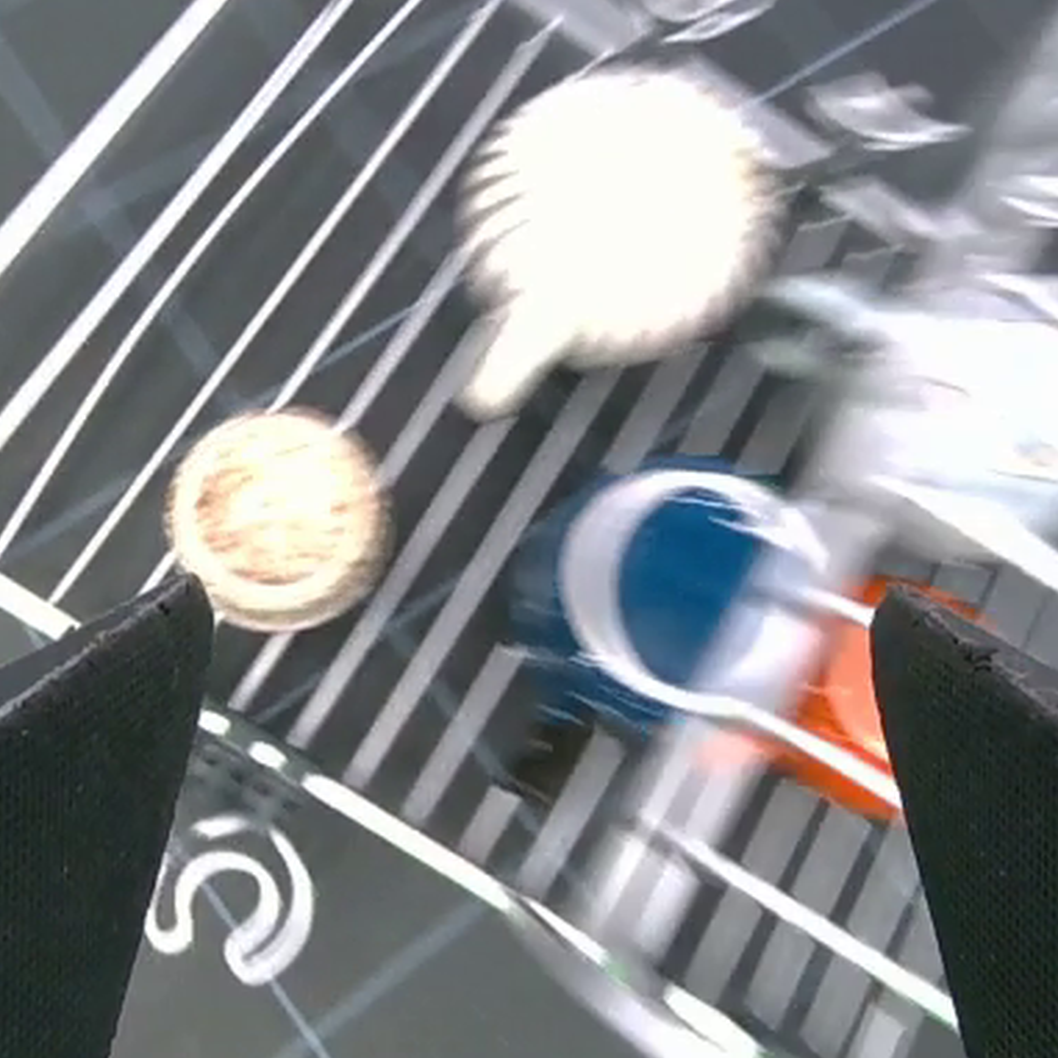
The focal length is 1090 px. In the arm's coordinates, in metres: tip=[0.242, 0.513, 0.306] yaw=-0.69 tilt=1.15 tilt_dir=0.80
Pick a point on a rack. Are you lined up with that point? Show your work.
Rack: pixel (740, 920)
Going straight down, the gripper lands at: (409, 714)
Error right in the image ≈ 0.133 m
Error up in the image ≈ -0.076 m
Image right, in the arm's axes = (cos(yaw), sin(yaw)) = (cos(-0.69), sin(-0.69)) = (0.771, -0.637)
Image up, in the arm's axes = (-sin(yaw), cos(yaw)) = (0.637, 0.771)
Move = error right · image right + error up · image up = 0.133 · (0.771, -0.637) + (-0.076) · (0.637, 0.771) = (0.054, -0.143) m
Goal = tip + move = (0.242, 0.513) + (0.054, -0.143) = (0.296, 0.370) m
Distance to move = √(0.054² + (-0.143)²) = 0.153 m
Lined up (within 0.02 m)? 0.153 ≥ 0.02, so no
